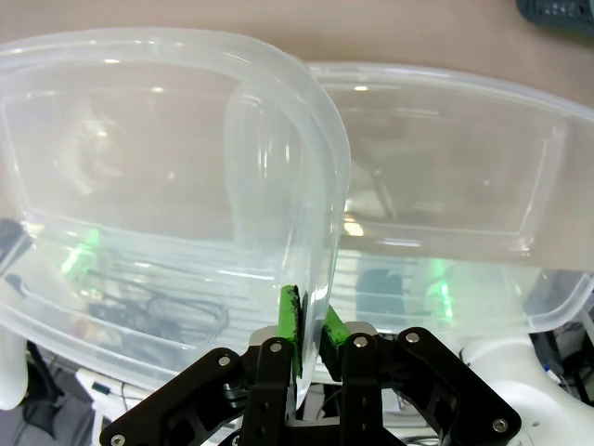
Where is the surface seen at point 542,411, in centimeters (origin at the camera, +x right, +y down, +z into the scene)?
(28.7, 21.2, 27.9)

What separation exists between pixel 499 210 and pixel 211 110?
301 mm

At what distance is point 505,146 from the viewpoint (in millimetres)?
271

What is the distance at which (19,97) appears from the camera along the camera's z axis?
11.62 inches

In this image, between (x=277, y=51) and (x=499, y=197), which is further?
(x=499, y=197)

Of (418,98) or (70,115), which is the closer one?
(418,98)

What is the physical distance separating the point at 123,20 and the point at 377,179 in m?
0.293

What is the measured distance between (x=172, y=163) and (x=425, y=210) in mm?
256

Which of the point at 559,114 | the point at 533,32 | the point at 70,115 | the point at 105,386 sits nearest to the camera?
the point at 533,32

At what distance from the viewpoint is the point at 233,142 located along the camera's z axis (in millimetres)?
293

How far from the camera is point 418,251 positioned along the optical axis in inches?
13.68

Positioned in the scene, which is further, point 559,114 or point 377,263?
point 377,263

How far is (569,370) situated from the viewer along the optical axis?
1532mm

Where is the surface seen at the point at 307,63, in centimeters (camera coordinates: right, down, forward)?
(0.8, -14.0, 26.0)

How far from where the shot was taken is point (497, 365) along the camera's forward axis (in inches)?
13.57

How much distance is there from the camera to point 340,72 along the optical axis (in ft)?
0.858

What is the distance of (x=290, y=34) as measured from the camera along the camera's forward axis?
249 millimetres

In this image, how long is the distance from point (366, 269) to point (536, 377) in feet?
0.868

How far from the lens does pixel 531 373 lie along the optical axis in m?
0.321

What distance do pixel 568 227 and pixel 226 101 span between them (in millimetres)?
392

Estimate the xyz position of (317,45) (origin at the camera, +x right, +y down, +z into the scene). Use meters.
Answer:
(0.017, -0.153, 0.252)

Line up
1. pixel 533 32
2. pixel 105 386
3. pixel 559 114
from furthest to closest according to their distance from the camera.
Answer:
1. pixel 105 386
2. pixel 559 114
3. pixel 533 32

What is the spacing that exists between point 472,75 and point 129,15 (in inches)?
12.59
